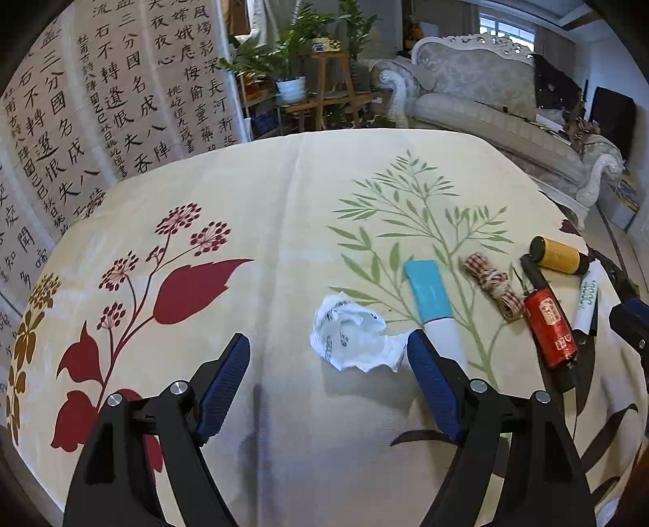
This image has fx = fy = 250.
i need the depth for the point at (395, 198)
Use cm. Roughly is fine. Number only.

22

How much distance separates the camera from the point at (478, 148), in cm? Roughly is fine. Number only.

30

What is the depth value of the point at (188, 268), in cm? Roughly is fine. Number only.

18

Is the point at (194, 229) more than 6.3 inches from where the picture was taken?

yes

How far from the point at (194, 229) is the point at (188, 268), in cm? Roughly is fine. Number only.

5

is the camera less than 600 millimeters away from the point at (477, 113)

no

